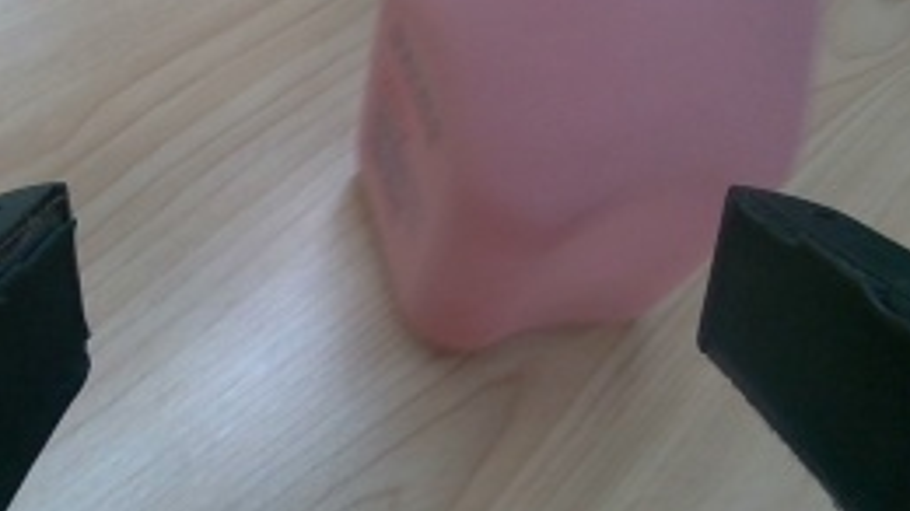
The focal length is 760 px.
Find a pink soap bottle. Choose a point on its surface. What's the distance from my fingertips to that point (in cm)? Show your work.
Where the fingertips would meet: at (414, 248), depth ≈ 11.2 cm
Pink soap bottle: at (596, 47), depth ≈ 11.6 cm
Ahead = object depth - fingertip depth = 11.6 - 11.2 = 0.4 cm
Right of the fingertips ≈ 2.8 cm
Down from the fingertips ≈ -3.1 cm
Straight-line distance = √(ahead² + right² + down²) = √(0.4² + 2.8² + (-3.1)²) = 4.2 cm
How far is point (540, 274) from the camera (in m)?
0.146
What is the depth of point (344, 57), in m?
0.226
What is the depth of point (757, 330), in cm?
8.7
